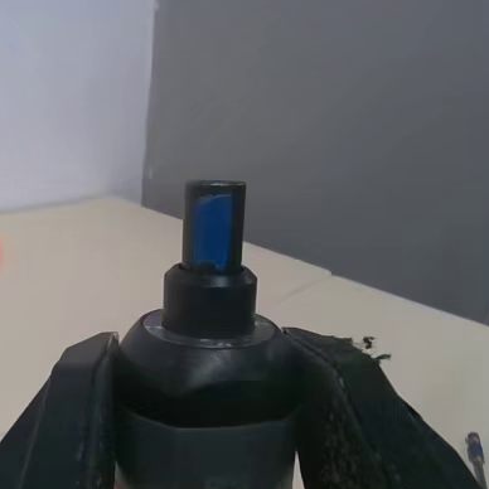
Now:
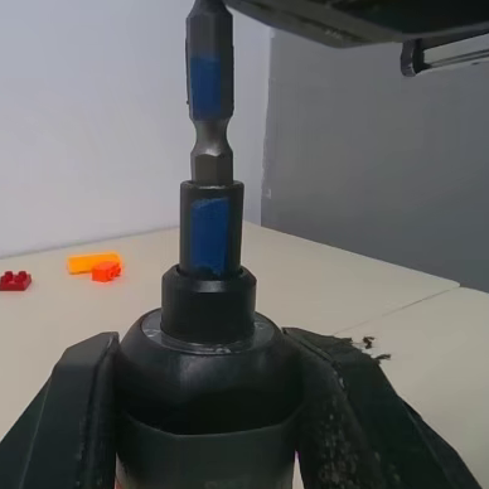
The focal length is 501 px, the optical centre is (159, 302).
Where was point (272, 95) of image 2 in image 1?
[156, 72]
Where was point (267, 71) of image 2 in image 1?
[151, 46]
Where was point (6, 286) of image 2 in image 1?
out of view
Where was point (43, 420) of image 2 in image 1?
on the gripper
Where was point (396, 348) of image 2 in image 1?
hidden
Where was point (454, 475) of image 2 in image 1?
on the gripper
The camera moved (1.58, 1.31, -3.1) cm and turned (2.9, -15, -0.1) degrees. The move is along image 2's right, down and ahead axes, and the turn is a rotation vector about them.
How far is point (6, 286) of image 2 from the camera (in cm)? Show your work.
Same point in image 1: out of view, so can't triangulate
Depth ~ 55.0 cm
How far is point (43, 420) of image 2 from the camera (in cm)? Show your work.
Same point in image 1: it moves with the camera, so can't triangulate
Depth ~ 6.8 cm
